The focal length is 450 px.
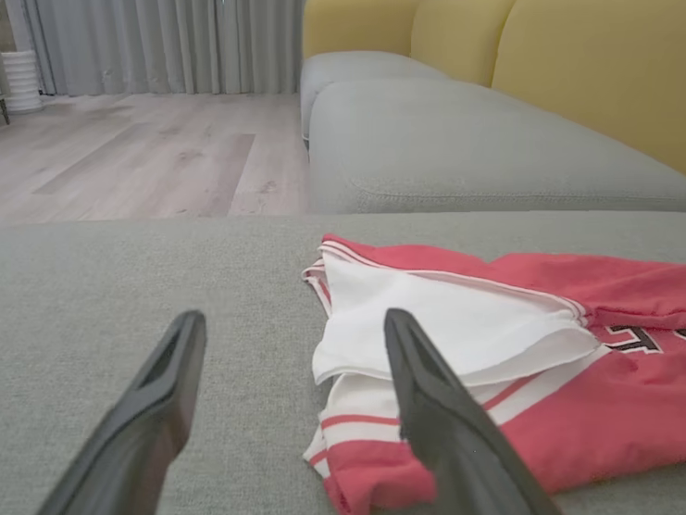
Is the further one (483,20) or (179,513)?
(483,20)

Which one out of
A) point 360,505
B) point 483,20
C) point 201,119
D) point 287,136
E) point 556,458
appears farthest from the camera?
point 201,119

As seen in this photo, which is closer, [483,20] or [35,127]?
[483,20]

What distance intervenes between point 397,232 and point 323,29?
8.305 ft

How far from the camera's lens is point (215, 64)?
341.4 centimetres

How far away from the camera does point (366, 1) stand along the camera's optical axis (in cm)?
254.3

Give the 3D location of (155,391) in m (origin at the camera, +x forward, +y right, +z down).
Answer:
(0.074, -0.032, 0.023)

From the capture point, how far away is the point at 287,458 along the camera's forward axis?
0.189 metres

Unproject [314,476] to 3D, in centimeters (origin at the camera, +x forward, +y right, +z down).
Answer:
(18.3, -1.2, 9.2)

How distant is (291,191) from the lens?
159.6 cm

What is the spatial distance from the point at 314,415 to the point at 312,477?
0.032 meters

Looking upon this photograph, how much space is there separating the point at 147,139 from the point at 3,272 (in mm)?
2098

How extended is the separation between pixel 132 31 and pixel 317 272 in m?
3.716

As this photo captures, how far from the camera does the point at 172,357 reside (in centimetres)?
8.5

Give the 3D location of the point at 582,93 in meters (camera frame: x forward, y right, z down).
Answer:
(1.097, 0.538, -0.370)

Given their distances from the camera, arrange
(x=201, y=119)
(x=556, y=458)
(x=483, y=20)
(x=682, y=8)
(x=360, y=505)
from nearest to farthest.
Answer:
(x=360, y=505)
(x=556, y=458)
(x=682, y=8)
(x=483, y=20)
(x=201, y=119)

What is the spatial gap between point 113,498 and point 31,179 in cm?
197.2

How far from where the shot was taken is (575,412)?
199 millimetres

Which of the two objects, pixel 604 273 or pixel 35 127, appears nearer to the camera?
pixel 604 273

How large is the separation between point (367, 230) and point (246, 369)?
0.671 feet

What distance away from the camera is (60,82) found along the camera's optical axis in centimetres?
332.6

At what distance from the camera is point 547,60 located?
49.72 inches

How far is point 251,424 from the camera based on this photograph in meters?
0.202
